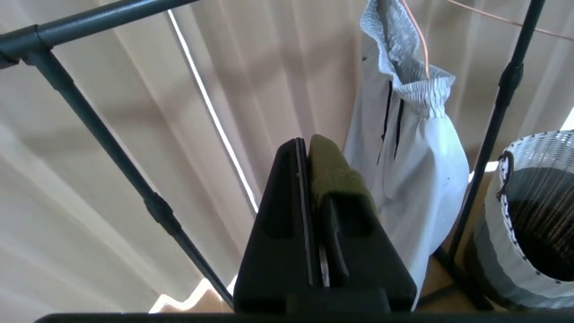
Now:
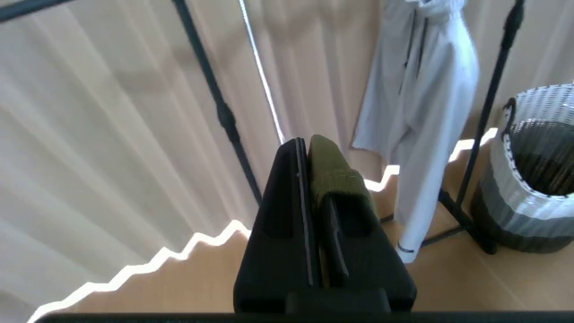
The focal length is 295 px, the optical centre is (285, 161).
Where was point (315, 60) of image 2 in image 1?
[282, 110]
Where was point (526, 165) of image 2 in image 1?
[523, 211]
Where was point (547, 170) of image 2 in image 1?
[545, 218]
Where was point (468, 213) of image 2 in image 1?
[461, 265]
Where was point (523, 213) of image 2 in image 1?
[526, 288]
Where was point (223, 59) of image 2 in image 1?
[170, 115]
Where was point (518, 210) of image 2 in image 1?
[521, 285]
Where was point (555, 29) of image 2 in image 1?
[550, 66]
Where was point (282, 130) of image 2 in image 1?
[250, 185]
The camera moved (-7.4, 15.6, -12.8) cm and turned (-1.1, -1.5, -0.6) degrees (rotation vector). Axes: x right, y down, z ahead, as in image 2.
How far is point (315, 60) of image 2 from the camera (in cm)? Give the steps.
Match in image 1: (282, 110)
Lens distortion: small
Without the rotation = (282, 110) rotated by (1.1, 1.5, 0.6) degrees = (290, 104)
Parallax in y = 104 - 60 = 44 px
Pixels from centre = 104 - 161 = -57 px
Depth = (focal length * move down - pixels from centre * move ahead) / parallax = (295 * 15.6 - (-57) * (-12.8)) / 44 = (4602 - 729.6) / 44 = 3872.4 / 44 = 88.0 cm
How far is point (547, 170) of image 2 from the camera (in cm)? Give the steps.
Match in image 1: (545, 218)
Lens distortion: small
Without the rotation = (545, 218) rotated by (1.1, 1.5, 0.6) degrees = (557, 216)
Parallax in y = 216 - 170 = 46 px
Pixels from centre = 216 - 161 = 55 px
Depth = (focal length * move down - pixels from centre * move ahead) / parallax = (295 * 15.6 - 55 * (-12.8)) / 46 = (4602 - (-704)) / 46 = 5306 / 46 = 115.3 cm
